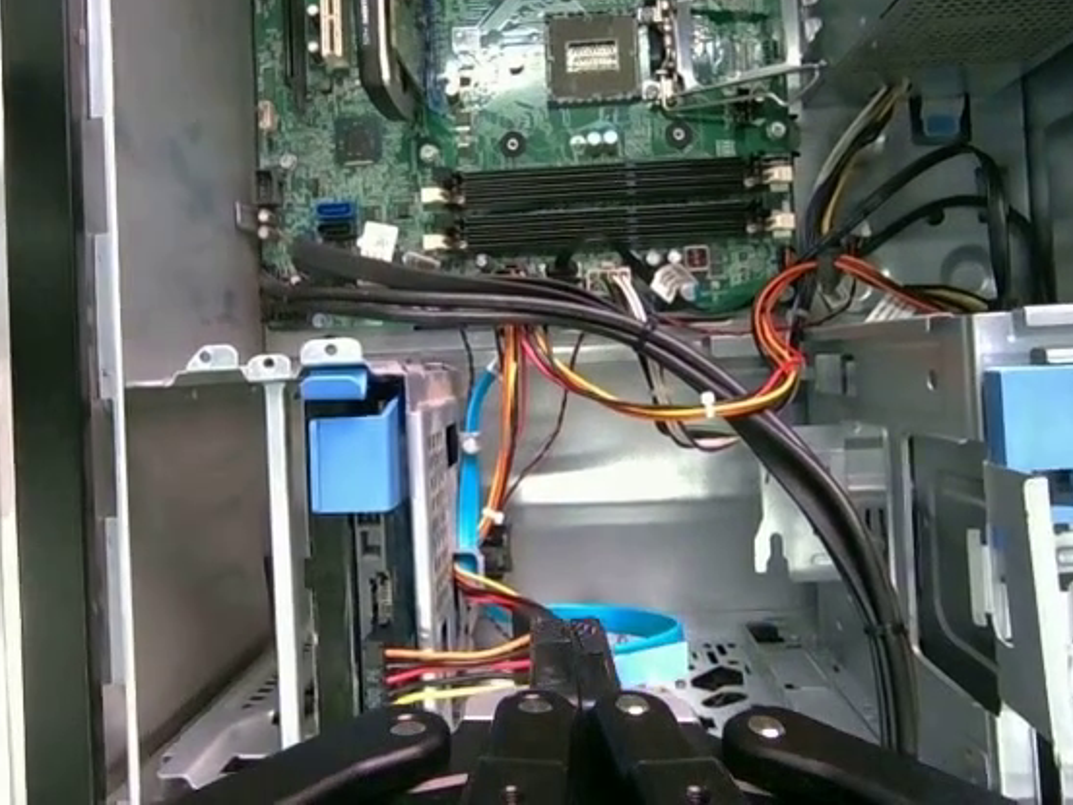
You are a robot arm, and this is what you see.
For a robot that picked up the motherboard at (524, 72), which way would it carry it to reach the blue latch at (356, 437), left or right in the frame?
Left

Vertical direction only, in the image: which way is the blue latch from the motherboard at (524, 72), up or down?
Down

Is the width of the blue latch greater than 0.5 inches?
Yep

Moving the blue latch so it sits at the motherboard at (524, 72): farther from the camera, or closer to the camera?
Farther

